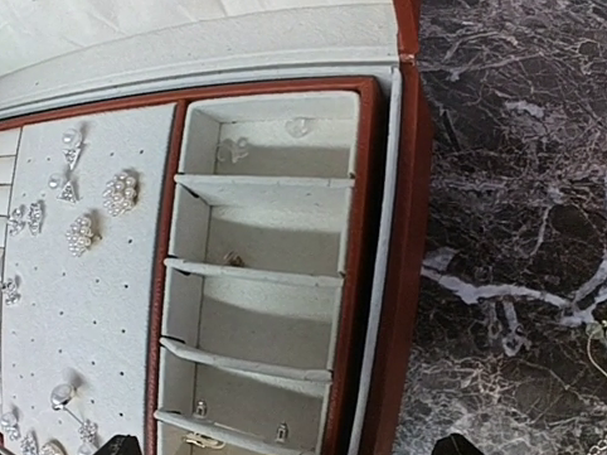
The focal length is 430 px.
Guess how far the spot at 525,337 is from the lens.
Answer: 5.6 in
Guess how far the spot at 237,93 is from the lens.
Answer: 4.8 in
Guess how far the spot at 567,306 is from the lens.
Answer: 5.4 in
